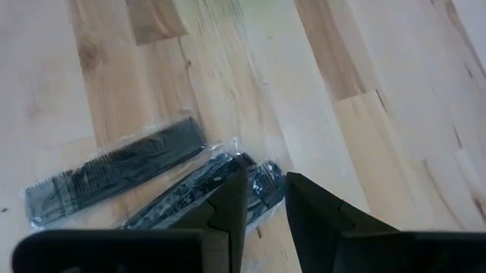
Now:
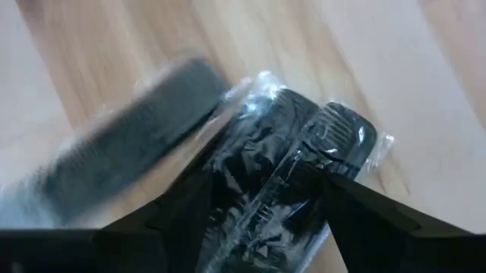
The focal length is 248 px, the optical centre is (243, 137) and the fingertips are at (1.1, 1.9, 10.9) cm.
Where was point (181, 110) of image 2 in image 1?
[173, 149]
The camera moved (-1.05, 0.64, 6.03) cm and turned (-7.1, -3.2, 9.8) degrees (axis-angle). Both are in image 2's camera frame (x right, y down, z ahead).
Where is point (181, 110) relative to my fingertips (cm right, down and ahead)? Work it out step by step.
In image 1: (173, 149)
Lens distortion: small
Without the rotation = (173, 149) rotated by (7.1, 3.2, -9.8) degrees = (188, 129)
Shift in y = 129 − 110 = 19 px
Pixels from centre = 129 − 137 = -8 px
Depth = (focal length × move down − pixels from centre × move ahead) / shift = (248 × 0.64 − (-8) × 6.03) / 19 = (158.72 − (-48.24)) / 19 = 206.96 / 19 = 10.9 cm
Right of the camera = (x − centre x) × depth / focal length = (181 − 243) × 10.9 / 248 = -2.7 cm
Down from the camera = (y − centre y) × depth / focal length = (110 − 137) × 10.9 / 248 = -1.2 cm
Offset = (right, down, depth) − fingertips = (-2.7, -1.2, 10.9) − (1.1, 1.9, 10.9) = (-3.8, -3.1, 0.0) cm
Between the fingers? no
